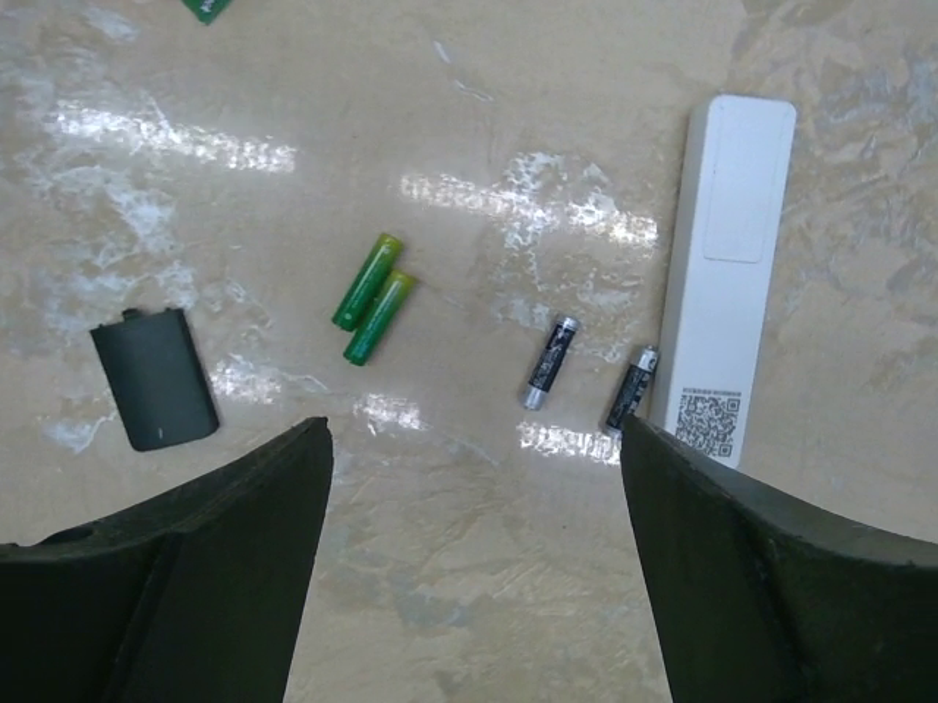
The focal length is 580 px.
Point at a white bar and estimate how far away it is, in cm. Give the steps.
Location: (729, 280)
Edges: (670, 272), (768, 286)
Size in the image = √((768 − 670)² + (286 − 272)²) = 99 px
Real size ≈ 3.8 cm
Depth = focal length × real size / size in the image = 580 × 3.8 / 99 = 22.3 cm
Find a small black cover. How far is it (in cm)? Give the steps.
Location: (154, 378)
Edges: (132, 307), (180, 444)
Size in the image = √((180 − 132)² + (444 − 307)²) = 145 px
Real size ≈ 6.0 cm
Depth = focal length × real size / size in the image = 580 × 6.0 / 145 = 24.0 cm
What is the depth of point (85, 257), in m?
0.235
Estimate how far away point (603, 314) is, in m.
0.249
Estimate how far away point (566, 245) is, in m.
0.243
